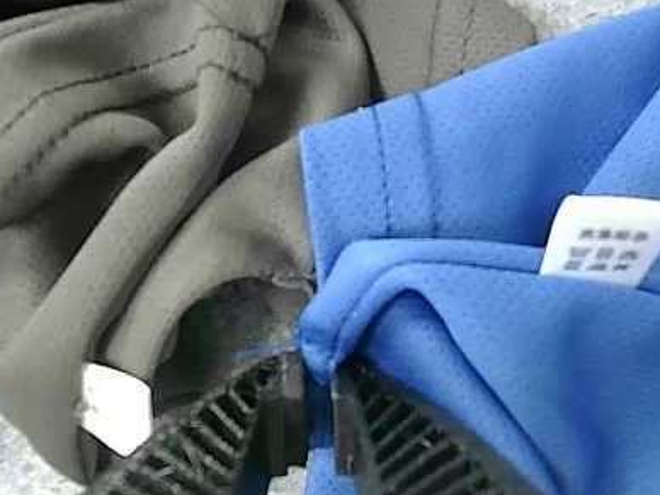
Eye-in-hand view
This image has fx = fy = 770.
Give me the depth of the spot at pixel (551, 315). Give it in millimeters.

104 millimeters

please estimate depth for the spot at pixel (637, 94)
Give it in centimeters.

11.9 centimeters

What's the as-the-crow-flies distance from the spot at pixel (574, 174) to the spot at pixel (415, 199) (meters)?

0.027 meters

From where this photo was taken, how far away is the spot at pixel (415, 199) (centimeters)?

11.0 centimeters

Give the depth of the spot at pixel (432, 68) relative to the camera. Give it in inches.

5.1 inches

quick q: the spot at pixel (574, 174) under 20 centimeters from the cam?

Yes

